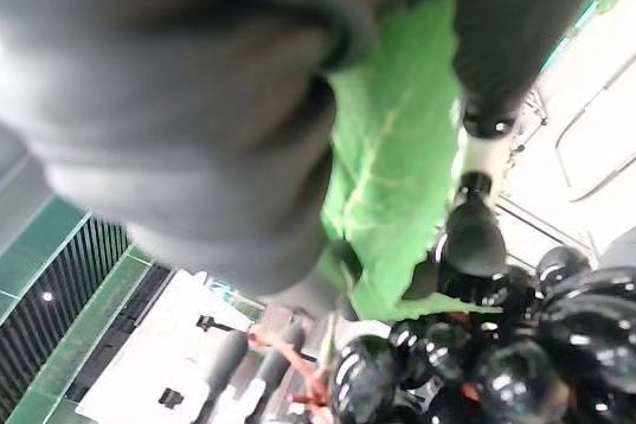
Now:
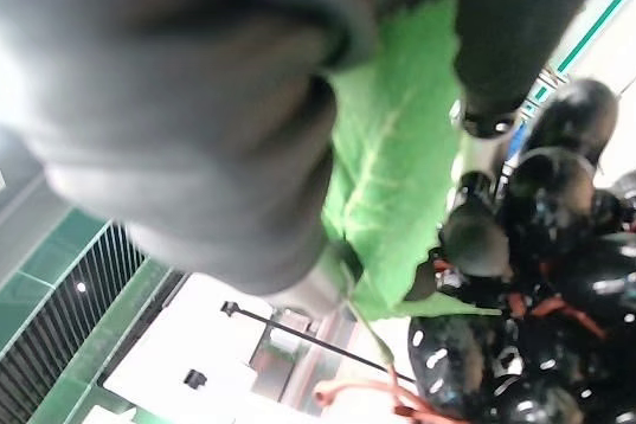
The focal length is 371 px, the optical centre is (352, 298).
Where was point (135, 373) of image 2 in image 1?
[111, 393]
